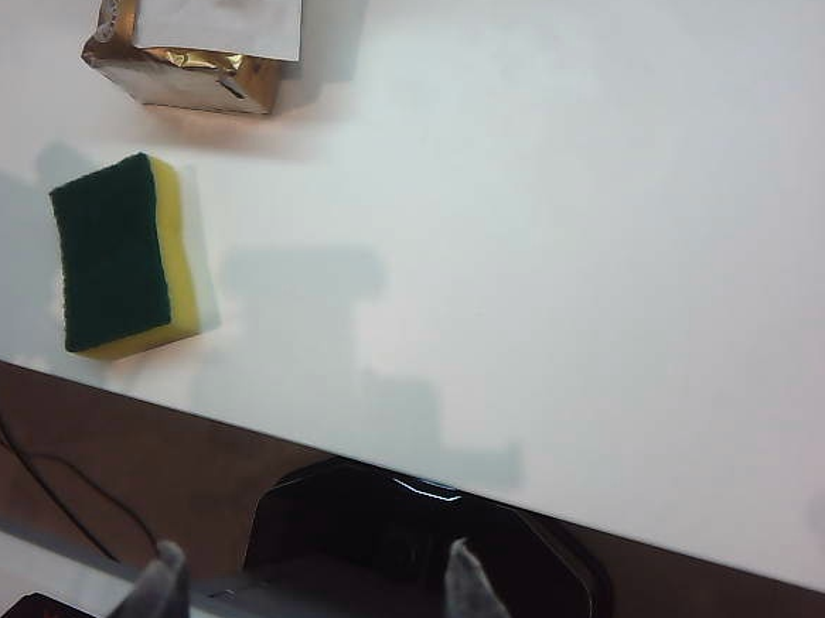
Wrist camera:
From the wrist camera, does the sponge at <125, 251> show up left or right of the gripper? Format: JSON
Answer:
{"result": "left"}
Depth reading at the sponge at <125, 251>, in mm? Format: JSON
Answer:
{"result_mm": 365}
